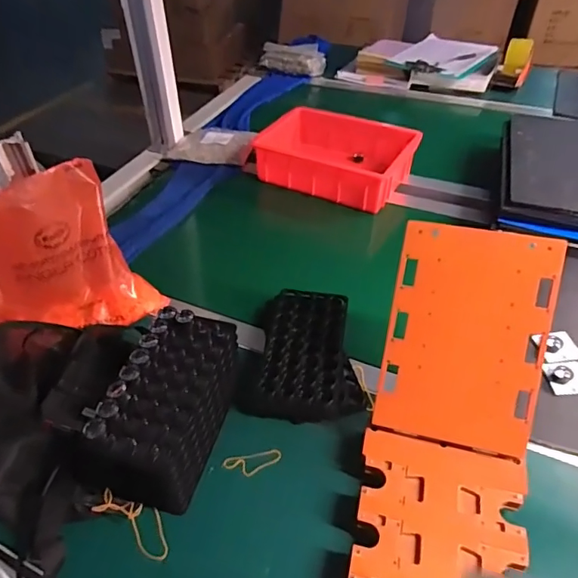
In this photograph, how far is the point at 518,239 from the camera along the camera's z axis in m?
0.516

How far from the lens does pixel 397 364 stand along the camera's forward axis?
1.768ft

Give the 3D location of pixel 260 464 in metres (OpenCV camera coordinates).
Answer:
(-0.034, 0.205, 0.554)

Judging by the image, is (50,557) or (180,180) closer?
(50,557)

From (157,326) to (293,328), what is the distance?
0.192m

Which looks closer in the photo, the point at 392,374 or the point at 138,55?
the point at 392,374

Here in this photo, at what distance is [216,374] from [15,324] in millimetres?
280

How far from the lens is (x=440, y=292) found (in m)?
0.530

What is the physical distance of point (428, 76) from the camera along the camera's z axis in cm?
124.6

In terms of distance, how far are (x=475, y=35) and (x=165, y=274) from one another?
196.0cm

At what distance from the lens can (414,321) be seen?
0.534 meters

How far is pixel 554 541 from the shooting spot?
504mm

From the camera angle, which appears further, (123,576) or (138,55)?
(138,55)

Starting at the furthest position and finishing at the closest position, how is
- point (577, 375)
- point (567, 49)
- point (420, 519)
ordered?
point (567, 49) → point (577, 375) → point (420, 519)

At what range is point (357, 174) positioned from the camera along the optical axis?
2.844ft

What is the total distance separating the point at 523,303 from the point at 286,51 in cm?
107.2

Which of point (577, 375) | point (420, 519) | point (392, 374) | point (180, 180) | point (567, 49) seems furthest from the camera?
point (567, 49)

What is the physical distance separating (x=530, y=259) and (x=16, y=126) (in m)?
2.626

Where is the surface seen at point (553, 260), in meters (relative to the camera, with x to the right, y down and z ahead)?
(0.272, -0.029, 0.509)

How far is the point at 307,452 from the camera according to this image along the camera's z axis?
56.1cm

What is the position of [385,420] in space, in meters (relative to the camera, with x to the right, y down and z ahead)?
(0.109, 0.149, 0.543)

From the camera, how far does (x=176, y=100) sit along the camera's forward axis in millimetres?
1024

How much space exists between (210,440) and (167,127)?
75.7 cm
